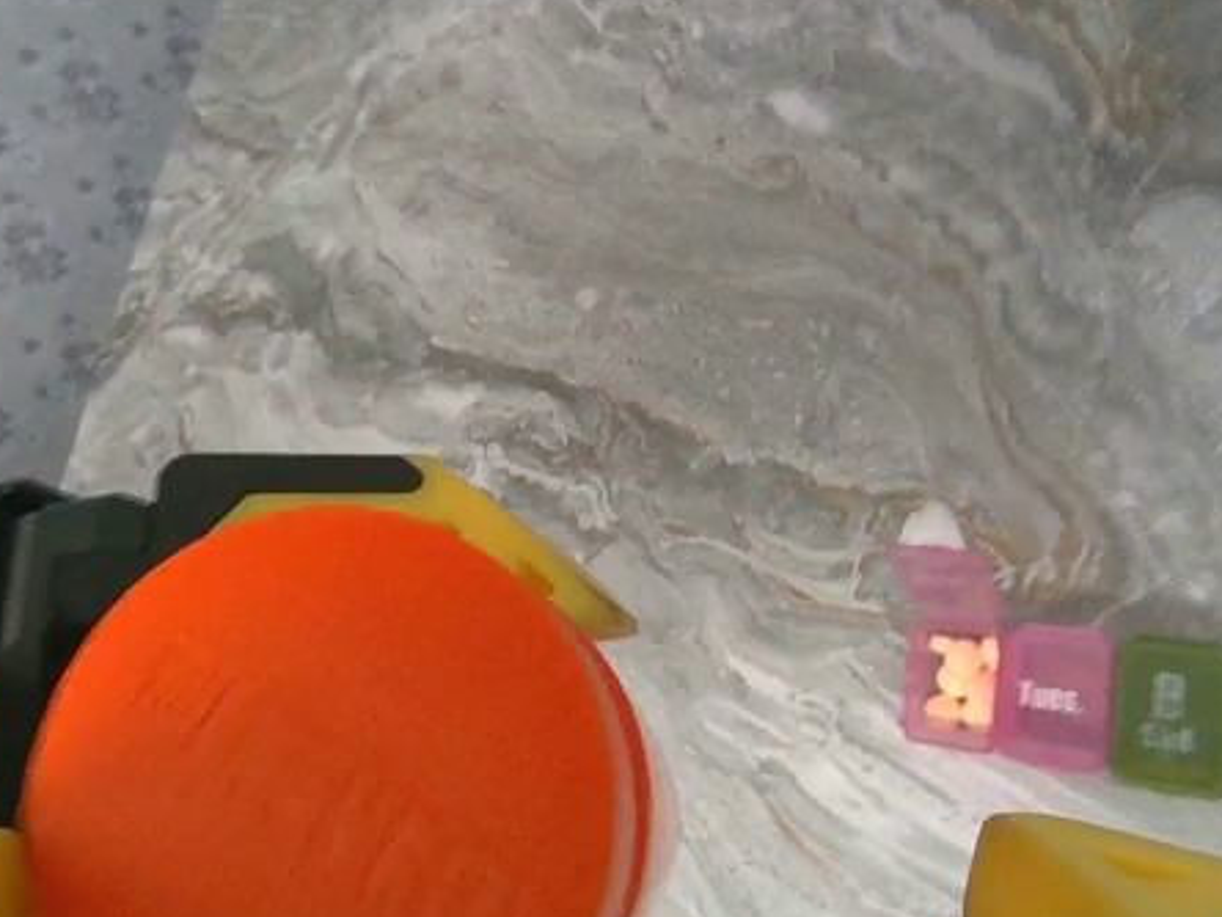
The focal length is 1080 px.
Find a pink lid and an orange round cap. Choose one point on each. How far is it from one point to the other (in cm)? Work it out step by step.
Pink lid: pixel (1052, 695), depth ≈ 30.6 cm
Orange round cap: pixel (331, 819), depth ≈ 8.2 cm
Difference across the image ≈ 17.7 cm
Depth difference = 30.6 - 8.2 = 22.4 cm
Total distance = √(difference across the image² + depth difference²) = √(17.7² + 22.4²) = 28.5 cm
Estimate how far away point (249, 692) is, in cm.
8.5
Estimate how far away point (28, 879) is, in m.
0.091
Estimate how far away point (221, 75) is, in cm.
68.6
